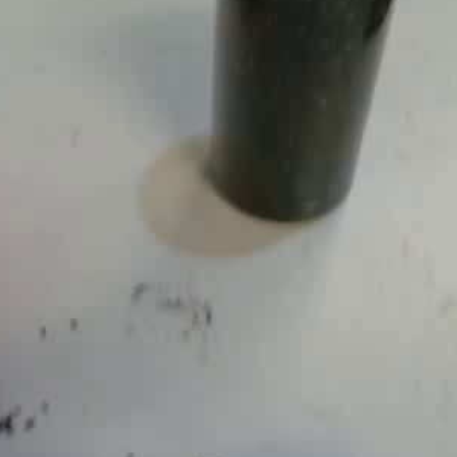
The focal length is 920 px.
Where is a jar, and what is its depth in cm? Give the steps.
Location: (299, 102)
Endpoints: (213, 85), (371, 96)
Size in pixels = sqrt((371 - 213)^2 + (96 - 85)^2) = 158 px
Physical size ≈ 6.0 cm
Depth = focal length * physical size / size in pixels = 920 * 6.0 / 158 = 34.9 cm
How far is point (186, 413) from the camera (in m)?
0.35
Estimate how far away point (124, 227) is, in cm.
39.1
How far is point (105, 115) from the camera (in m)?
0.42
